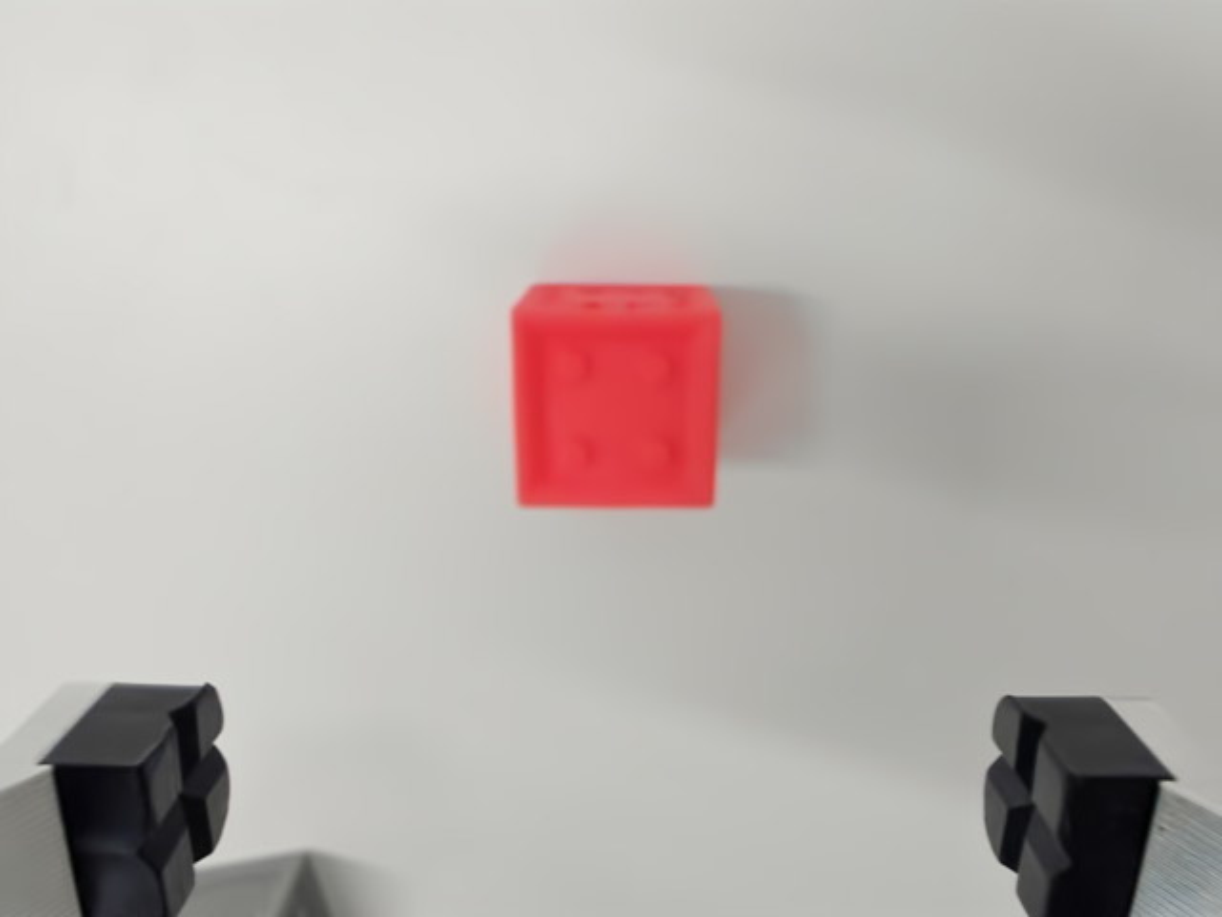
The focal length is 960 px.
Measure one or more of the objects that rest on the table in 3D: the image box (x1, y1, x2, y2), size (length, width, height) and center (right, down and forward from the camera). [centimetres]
1. red plastic block: [514, 285, 722, 506], [5.5, 5.2, 5.3], [0.2, -2.1, 27.6] cm

